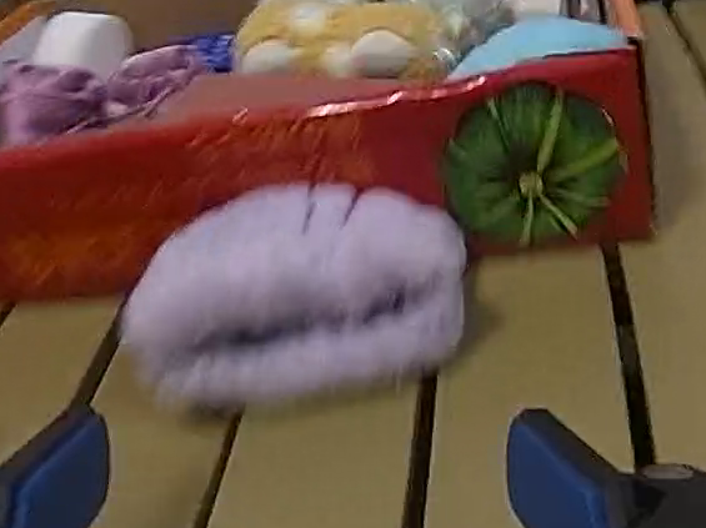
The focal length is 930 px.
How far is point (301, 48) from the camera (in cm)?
40.3
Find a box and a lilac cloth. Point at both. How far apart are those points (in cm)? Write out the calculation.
Box: at (68, 215), depth ~ 33.3 cm
Lilac cloth: at (296, 288), depth ~ 25.8 cm
Gap across the image ~ 8.7 cm
Depth gap = 33.3 - 25.8 = 7.5 cm
Total distance = sqrt(gap across the image**2 + depth gap**2) = sqrt(8.7**2 + 7.5**2) = 11.5 cm
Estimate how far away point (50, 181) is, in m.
0.326
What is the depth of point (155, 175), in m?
0.316
